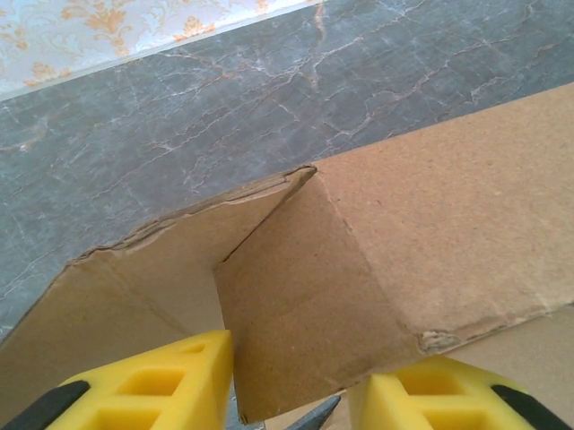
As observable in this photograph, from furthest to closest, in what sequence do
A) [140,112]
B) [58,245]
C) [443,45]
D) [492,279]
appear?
[443,45] → [140,112] → [58,245] → [492,279]

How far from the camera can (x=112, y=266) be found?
3.33 inches

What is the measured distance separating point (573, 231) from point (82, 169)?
300 millimetres

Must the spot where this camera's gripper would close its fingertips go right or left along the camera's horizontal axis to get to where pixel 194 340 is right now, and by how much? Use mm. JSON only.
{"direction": "left", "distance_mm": 22}

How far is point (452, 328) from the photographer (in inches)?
2.41

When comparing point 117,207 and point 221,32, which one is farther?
point 221,32

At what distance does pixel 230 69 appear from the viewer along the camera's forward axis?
0.312 meters

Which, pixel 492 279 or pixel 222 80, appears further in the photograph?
pixel 222 80

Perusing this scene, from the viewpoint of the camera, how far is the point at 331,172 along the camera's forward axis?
0.081 m

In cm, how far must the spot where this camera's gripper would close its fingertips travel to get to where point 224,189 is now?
18.8

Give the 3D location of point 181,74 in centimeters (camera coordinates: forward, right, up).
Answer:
(31.0, -8.9, 12.5)

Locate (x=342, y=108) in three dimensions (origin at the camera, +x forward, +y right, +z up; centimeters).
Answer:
(29.5, 5.0, 9.0)

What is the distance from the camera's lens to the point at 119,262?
0.277 ft

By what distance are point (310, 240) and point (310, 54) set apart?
284 millimetres

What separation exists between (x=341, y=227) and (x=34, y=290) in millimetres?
252

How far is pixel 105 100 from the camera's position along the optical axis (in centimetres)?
29.9

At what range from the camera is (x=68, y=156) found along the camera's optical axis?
0.917ft

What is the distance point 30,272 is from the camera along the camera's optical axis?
9.66 inches

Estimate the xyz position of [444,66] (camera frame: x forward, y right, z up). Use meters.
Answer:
(0.312, 0.144, 0.133)

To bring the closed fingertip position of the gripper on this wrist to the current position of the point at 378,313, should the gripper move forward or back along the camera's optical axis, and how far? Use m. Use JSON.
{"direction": "back", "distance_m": 0.028}

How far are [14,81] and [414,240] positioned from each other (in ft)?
1.254

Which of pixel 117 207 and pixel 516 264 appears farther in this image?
pixel 117 207

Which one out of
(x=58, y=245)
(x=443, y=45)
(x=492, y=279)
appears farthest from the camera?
(x=443, y=45)

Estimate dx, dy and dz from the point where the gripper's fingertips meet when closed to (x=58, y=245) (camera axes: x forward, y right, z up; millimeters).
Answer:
(159, -163, 14)

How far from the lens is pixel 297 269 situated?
79mm

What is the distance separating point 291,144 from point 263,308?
0.700 ft

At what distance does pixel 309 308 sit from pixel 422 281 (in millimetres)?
23
